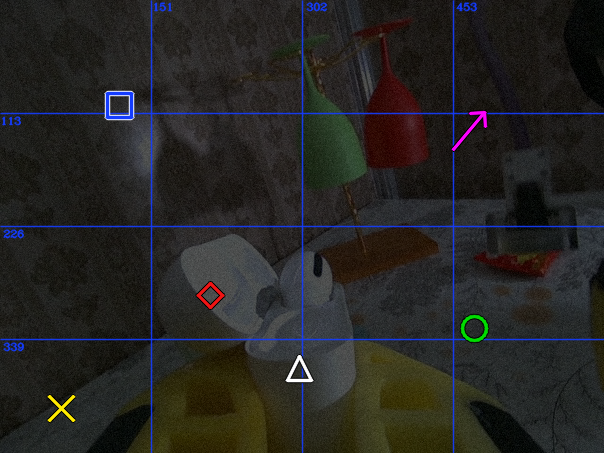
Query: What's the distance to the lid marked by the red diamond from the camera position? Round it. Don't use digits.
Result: Seven centimetres.
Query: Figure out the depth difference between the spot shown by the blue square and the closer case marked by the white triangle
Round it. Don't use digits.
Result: Forty-seven centimetres.
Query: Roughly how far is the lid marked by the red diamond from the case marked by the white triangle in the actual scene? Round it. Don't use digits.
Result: Two centimetres.
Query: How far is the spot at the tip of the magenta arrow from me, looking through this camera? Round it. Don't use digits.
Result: Seventy-two centimetres.
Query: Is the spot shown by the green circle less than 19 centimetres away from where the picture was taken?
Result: No.
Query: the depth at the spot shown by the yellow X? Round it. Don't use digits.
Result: Forty-seven centimetres.
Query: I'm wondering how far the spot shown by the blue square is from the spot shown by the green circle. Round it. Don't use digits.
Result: Fifty-six centimetres.
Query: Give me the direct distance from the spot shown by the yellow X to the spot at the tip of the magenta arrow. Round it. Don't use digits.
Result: Eighty-five centimetres.
